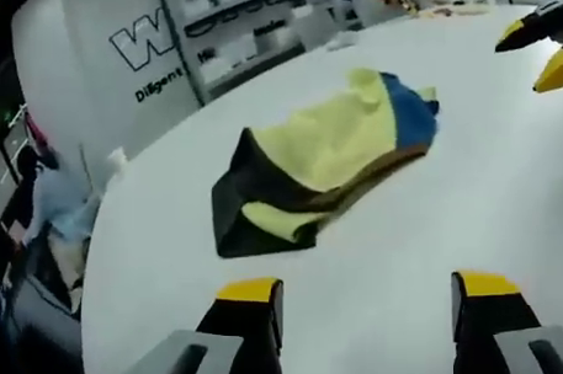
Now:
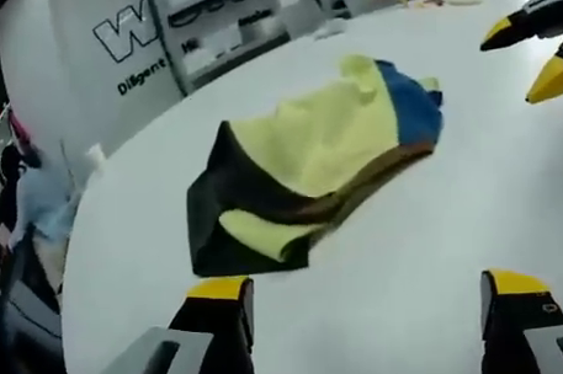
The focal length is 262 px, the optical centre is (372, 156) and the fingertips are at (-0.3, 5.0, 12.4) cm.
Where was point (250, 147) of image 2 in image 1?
[269, 149]
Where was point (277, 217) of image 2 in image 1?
[291, 207]
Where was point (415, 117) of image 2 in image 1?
[413, 124]
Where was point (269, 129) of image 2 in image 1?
[283, 135]
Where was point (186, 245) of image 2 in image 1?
[211, 234]
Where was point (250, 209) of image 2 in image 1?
[268, 201]
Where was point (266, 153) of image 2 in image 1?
[283, 155]
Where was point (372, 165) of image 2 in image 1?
[373, 164]
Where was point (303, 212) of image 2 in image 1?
[312, 203]
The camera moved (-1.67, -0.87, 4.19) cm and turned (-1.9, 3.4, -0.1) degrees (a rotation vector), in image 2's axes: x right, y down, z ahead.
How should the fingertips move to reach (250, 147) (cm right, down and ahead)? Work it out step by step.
In image 1: (269, 149)
Lens distortion: small
Without the rotation = (269, 149) rotated by (1.9, -3.4, 0.1) degrees = (250, 140)
Disparity in y = 140 - 147 = -7 px, too small to triangulate
Estimated depth ≈ 24.1 cm
Right of the camera ≈ -12.1 cm
Down from the camera ≈ -1.0 cm
From the fingertips = (right, down, depth) - fingertips = (-12.1, -1.0, 24.1) - (-0.3, 5.0, 12.4) = (-11.8, -6.0, 11.7) cm
Would the fingertips close on that exact spot? no
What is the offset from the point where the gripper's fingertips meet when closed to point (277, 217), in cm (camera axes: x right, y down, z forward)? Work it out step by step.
In image 1: (291, 207)
Lens distortion: too large to triangulate
Estimated depth ≈ 20.9 cm
Right of the camera ≈ -8.0 cm
Down from the camera ≈ 5.1 cm
From the fingertips = (right, down, depth) - fingertips = (-8.0, 5.1, 20.9) - (-0.3, 5.0, 12.4) = (-7.7, 0.1, 8.5) cm
Would the fingertips close on that exact spot? no
